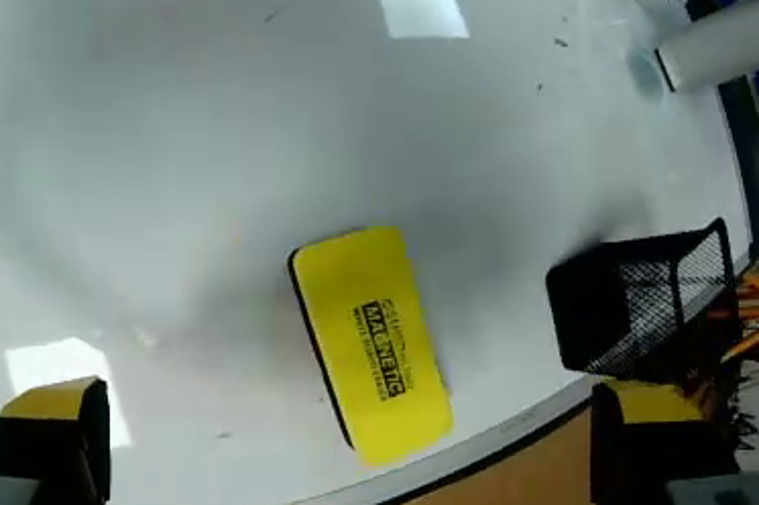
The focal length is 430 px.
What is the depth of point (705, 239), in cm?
17.6
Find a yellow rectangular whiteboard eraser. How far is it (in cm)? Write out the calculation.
Pixel: (355, 284)
Endpoints: (320, 363), (427, 330)
Span in pixels = sqrt((427 - 320)^2 + (363 - 330)^2) = 112 px
Real span: about 5.0 cm
Distance = focal length * real span / span in pixels = 430 * 5.0 / 112 = 19.2 cm
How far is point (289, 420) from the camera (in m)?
0.189
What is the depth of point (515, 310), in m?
0.236
